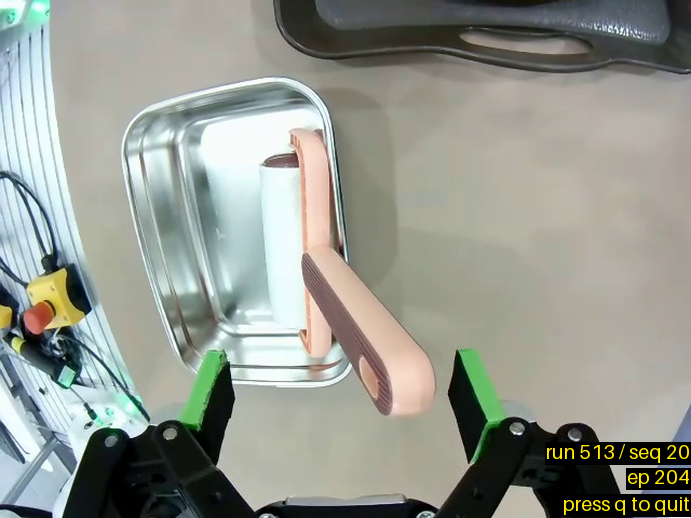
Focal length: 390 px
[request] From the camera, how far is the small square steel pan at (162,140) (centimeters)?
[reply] ~22.4 cm
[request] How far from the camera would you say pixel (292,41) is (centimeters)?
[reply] ~18.9 cm
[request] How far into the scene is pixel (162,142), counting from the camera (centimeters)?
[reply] ~22.6 cm
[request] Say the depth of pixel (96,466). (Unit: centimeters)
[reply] ~7.4 cm
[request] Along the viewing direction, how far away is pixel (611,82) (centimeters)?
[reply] ~19.5 cm
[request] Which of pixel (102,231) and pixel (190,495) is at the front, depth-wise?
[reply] pixel (190,495)
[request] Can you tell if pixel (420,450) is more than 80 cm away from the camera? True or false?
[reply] false
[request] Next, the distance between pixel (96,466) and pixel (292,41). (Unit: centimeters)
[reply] ~21.0 cm
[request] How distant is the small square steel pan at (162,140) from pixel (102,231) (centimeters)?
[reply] ~11.7 cm
